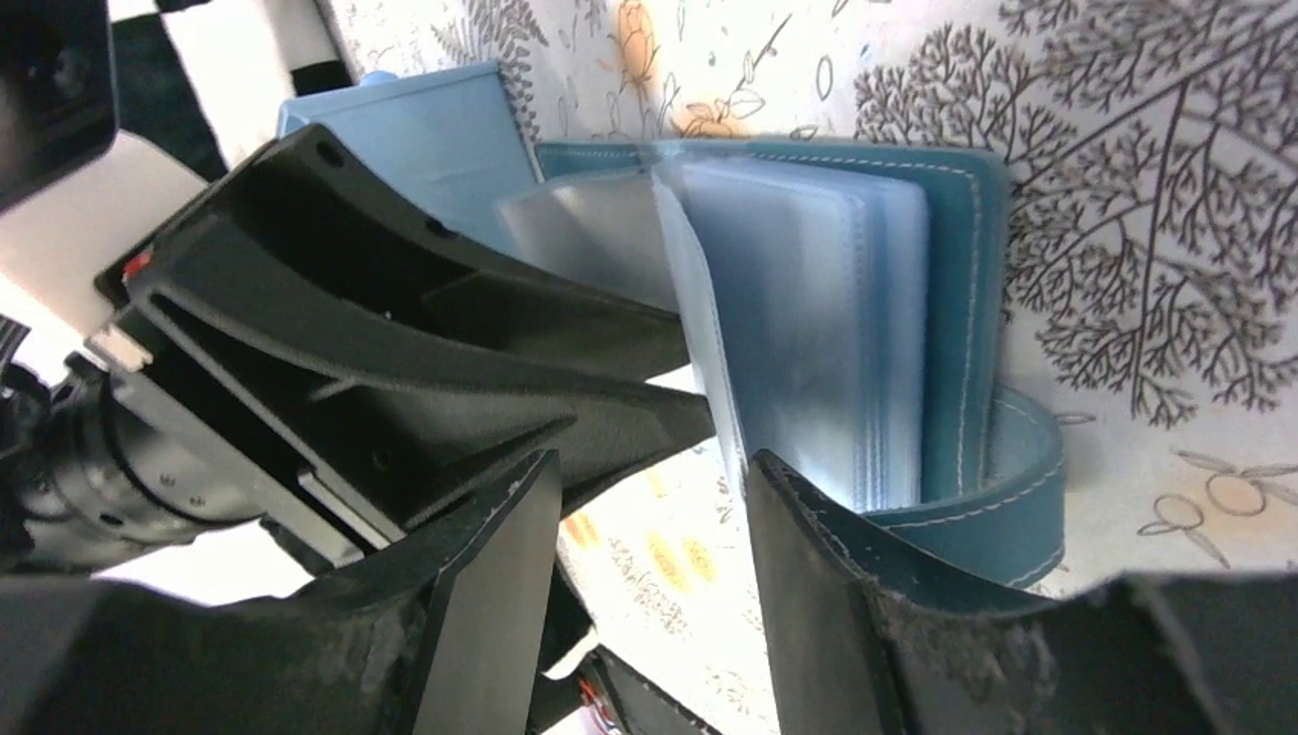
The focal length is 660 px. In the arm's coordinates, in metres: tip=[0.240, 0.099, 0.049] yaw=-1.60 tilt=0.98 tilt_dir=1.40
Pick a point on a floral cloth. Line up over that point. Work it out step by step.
Floral cloth: pixel (1128, 98)
Spot straight below the gripper: (740, 409)
Offset right in the image ≈ 0.044 m
Offset up in the image ≈ 0.083 m
Image right, in the arm's axes = (cos(yaw), sin(yaw)) = (cos(-1.60), sin(-1.60)) = (-0.029, -1.000)
Image up, in the arm's axes = (-sin(yaw), cos(yaw)) = (1.000, -0.029)
Move = offset right * image right + offset up * image up = 0.044 * (-0.029, -1.000) + 0.083 * (1.000, -0.029) = (0.082, -0.046) m
New position = tip + move = (0.240, 0.099) + (0.082, -0.046) = (0.322, 0.053) m
Distance to move = sqrt(0.082^2 + (-0.046)^2) = 0.094 m
Lined up already (within 0.02 m)? 0.094 >= 0.02, so no
